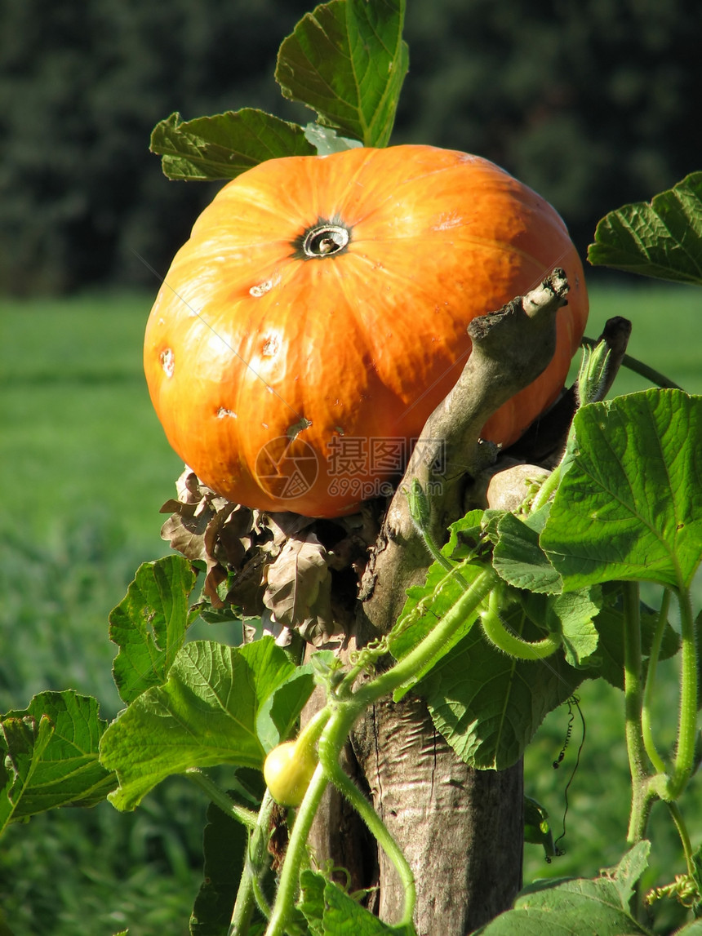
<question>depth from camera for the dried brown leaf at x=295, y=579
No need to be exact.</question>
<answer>I'd say 95 centimeters.</answer>
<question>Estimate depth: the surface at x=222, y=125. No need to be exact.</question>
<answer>The depth is 109 centimeters.</answer>
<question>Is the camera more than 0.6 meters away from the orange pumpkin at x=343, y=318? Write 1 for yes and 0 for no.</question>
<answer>1</answer>
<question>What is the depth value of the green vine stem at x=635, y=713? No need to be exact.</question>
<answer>93 centimeters or so.</answer>
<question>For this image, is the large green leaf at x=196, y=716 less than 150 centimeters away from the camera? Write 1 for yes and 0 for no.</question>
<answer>1</answer>
